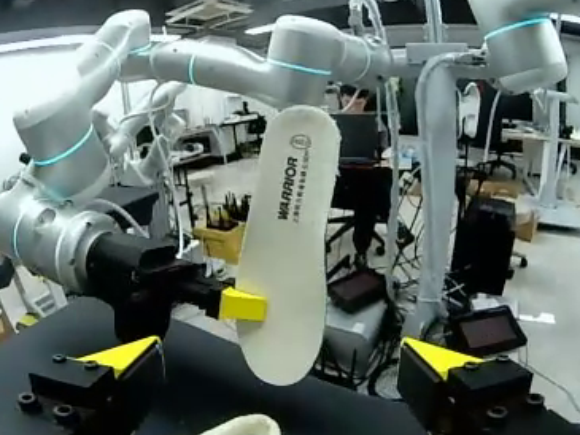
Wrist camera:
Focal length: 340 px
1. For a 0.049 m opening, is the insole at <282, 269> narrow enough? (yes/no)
no
